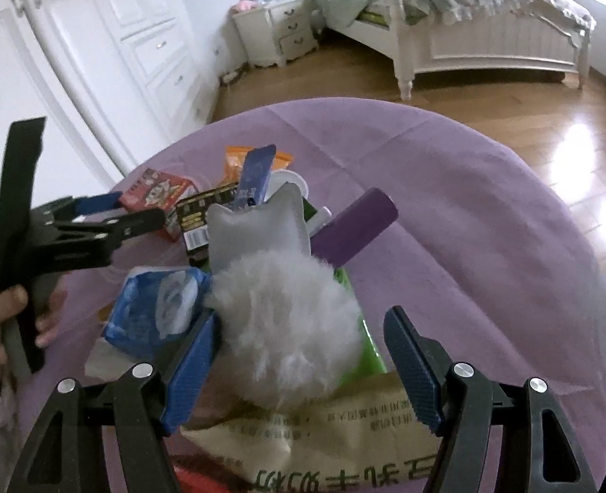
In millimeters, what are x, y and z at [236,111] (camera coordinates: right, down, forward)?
(-465, -946, 1782)

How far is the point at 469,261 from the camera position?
0.572ft

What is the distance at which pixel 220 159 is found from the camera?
313mm

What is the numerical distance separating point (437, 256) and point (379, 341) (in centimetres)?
7.4

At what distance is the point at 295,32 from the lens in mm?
2076

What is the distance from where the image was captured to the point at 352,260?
0.666ft

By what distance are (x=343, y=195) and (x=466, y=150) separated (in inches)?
5.10

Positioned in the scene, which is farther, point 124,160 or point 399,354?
point 124,160

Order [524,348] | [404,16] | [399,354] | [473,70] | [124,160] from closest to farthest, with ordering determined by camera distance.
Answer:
1. [399,354]
2. [524,348]
3. [124,160]
4. [404,16]
5. [473,70]

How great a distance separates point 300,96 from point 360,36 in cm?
65.3

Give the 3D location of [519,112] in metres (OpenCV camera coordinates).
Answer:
(1.239, -0.764, 1.123)

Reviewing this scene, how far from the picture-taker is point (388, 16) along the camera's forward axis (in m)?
1.101

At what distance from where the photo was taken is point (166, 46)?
113.2cm

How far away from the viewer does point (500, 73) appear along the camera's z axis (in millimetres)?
1405

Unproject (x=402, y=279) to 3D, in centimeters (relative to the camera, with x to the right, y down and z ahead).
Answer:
(6.8, 2.2, 18.4)

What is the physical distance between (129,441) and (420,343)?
9.7 centimetres

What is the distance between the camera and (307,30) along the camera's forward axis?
7.044 feet

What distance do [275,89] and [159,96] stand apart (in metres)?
1.063

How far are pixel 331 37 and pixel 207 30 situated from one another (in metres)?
1.300

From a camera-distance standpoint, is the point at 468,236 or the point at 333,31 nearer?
the point at 468,236

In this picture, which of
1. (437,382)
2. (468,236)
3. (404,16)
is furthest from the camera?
(404,16)

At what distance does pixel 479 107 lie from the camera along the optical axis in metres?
1.206

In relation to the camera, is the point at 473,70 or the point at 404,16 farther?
the point at 473,70
